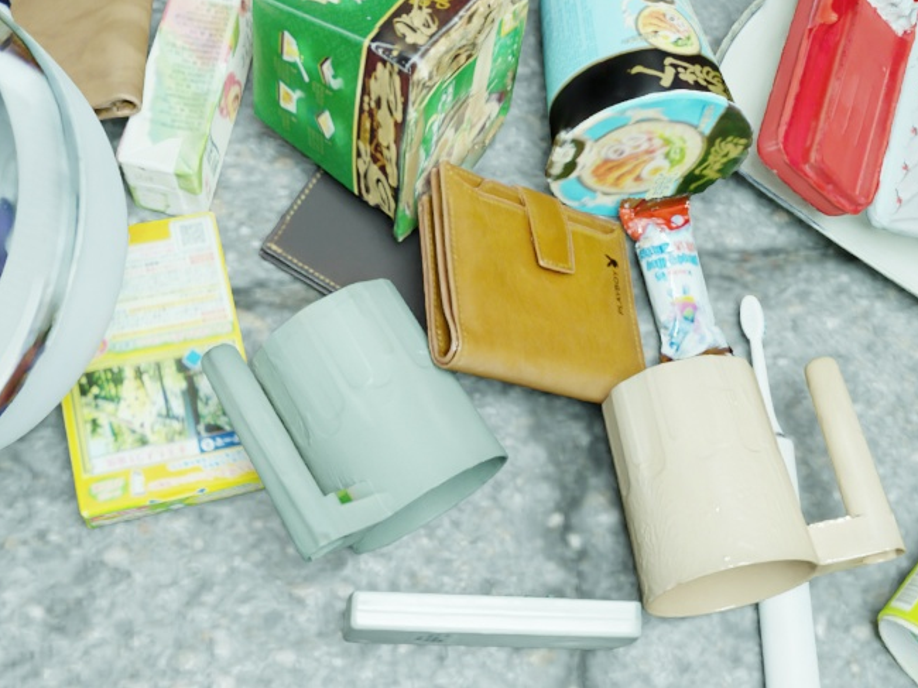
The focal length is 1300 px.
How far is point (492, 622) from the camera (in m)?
0.59
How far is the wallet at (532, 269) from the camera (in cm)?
64.9
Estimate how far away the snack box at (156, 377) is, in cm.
62.4
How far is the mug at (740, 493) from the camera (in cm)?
62.2
